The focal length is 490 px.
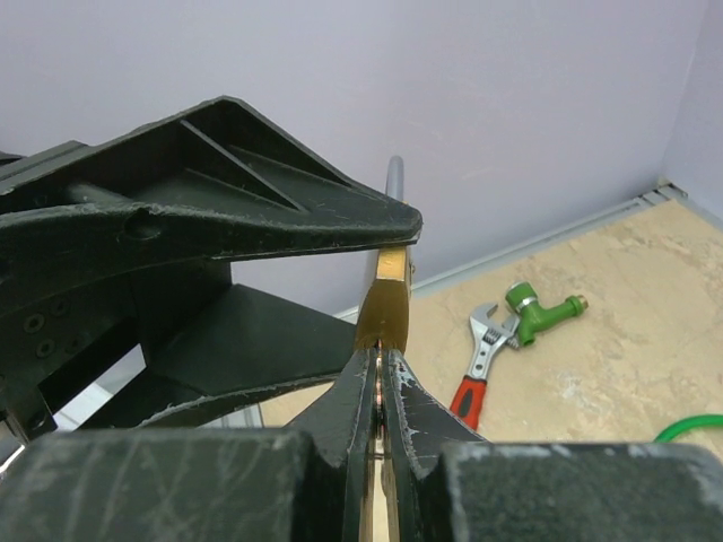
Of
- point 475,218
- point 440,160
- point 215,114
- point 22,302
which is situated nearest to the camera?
point 22,302

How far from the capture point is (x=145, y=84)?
0.506 m

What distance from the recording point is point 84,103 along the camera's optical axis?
1.640 feet

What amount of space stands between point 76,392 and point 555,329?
0.579m

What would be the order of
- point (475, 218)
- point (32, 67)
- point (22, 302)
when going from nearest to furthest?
point (22, 302) < point (32, 67) < point (475, 218)

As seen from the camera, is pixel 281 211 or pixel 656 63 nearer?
pixel 281 211

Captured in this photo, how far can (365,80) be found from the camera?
1.872 feet

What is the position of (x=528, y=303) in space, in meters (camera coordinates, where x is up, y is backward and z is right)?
(-0.042, -0.630, 0.218)

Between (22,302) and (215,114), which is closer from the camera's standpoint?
(22,302)

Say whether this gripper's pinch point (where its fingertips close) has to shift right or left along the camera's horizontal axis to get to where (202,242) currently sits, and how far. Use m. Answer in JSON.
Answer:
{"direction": "left", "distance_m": 0.047}

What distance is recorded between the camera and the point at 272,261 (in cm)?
68.4

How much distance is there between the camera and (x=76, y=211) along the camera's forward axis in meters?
0.112

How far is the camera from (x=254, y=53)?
51.9 centimetres

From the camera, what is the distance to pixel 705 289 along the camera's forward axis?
62.6 cm

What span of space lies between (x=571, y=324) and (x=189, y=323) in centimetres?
55.6

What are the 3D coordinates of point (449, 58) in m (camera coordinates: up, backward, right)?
(0.254, -0.582, 0.105)

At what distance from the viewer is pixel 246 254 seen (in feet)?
0.445

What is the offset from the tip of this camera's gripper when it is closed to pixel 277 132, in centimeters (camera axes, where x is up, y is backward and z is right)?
(7.4, -1.6, -3.3)

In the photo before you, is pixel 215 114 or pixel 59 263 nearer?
pixel 59 263

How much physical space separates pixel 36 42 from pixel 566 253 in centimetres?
68.1

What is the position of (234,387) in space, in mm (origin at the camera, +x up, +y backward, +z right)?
(-41, -172, -44)

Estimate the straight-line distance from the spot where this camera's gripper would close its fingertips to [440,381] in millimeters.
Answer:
483

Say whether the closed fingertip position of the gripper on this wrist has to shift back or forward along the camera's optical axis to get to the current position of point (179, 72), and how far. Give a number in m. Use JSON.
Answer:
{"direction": "forward", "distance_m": 0.361}

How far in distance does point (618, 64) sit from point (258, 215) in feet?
2.291

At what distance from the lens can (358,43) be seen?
0.543 metres

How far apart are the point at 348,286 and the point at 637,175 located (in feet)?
1.706

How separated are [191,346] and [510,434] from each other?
453 mm
